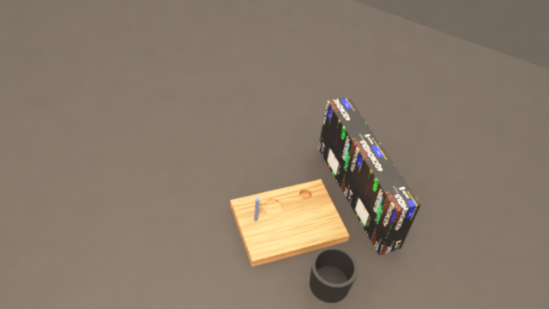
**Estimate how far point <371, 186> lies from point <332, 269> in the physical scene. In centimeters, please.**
13

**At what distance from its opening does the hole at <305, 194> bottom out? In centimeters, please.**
1

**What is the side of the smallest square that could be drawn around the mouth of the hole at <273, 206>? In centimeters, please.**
3

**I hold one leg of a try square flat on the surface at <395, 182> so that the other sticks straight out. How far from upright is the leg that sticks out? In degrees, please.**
0

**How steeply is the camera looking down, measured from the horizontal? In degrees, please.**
48

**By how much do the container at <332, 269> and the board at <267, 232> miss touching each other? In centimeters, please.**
3

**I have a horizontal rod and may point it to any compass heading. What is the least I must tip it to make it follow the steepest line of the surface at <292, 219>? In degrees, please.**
0

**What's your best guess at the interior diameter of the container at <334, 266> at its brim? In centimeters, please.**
5

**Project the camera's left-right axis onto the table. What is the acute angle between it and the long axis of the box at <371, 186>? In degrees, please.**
69

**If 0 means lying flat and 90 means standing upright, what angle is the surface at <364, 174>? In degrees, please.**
90

